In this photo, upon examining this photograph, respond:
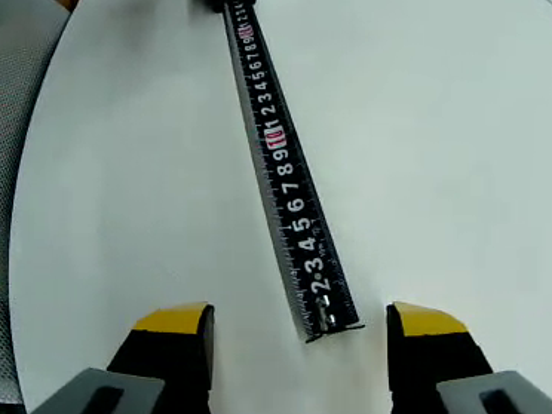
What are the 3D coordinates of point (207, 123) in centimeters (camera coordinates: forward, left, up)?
(19.2, 4.4, 5.2)

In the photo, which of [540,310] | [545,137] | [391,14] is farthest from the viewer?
[391,14]

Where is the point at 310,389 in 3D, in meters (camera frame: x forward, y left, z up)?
(0.135, -0.015, -0.090)

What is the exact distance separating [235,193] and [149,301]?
0.078 meters

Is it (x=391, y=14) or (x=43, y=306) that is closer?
(x=43, y=306)

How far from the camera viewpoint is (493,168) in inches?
6.19

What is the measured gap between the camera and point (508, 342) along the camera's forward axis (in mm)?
124

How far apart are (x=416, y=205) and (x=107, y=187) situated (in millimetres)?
188

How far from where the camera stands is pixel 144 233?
17.2 cm

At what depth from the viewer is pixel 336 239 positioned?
6.23 inches

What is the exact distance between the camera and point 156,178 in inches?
7.22

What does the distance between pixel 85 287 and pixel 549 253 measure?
279 millimetres

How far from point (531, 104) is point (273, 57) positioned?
0.199m

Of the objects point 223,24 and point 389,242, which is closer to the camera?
point 389,242

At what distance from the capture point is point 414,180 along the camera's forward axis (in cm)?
16.3

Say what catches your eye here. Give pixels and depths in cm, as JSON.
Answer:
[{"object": "end hook", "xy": [327, 324], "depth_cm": 12.6}]

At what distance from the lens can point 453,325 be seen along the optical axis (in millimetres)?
85

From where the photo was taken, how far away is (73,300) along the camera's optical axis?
163 mm
